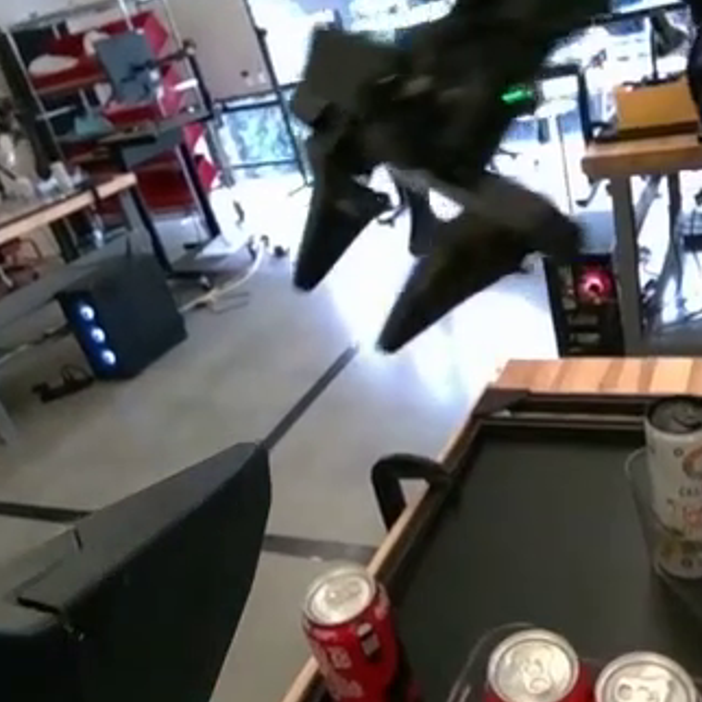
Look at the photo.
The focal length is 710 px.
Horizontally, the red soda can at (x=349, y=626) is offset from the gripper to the left.
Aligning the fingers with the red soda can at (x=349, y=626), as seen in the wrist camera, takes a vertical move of 28.9 cm down.
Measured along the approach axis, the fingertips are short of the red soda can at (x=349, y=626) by 30.3 cm.
